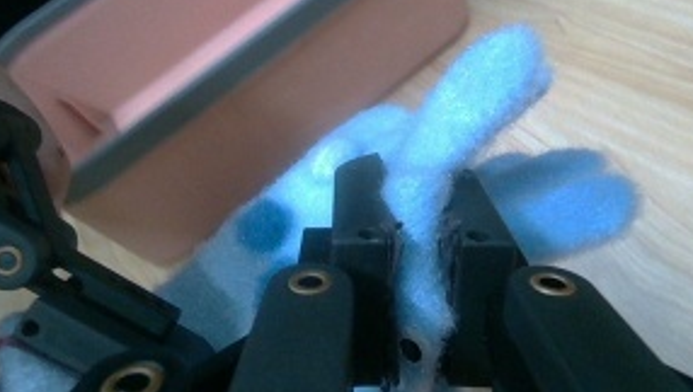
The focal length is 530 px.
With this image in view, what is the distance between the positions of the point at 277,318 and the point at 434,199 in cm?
3.6

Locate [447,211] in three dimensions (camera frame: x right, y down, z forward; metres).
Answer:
(0.016, 0.003, 0.085)

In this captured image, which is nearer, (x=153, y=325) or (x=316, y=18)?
(x=153, y=325)

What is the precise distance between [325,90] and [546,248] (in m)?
0.197

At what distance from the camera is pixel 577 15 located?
0.957 feet

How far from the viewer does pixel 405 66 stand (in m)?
0.304

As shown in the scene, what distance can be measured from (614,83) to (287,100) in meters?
0.163

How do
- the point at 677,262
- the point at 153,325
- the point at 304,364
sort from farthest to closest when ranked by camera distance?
the point at 677,262
the point at 153,325
the point at 304,364

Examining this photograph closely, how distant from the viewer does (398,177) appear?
9.1cm

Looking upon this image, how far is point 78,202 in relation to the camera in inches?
9.08

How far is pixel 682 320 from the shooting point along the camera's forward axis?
188mm

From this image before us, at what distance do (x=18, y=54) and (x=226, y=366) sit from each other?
0.368 metres

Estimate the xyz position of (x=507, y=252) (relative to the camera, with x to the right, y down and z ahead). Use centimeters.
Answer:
(2.3, 0.8, 7.4)

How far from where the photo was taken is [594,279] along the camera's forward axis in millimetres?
207

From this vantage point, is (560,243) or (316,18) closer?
(560,243)

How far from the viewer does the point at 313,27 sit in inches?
9.74

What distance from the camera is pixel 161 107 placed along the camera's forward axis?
8.88 inches

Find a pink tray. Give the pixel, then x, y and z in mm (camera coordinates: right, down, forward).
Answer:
[236,22], at (-88, -138, 416)
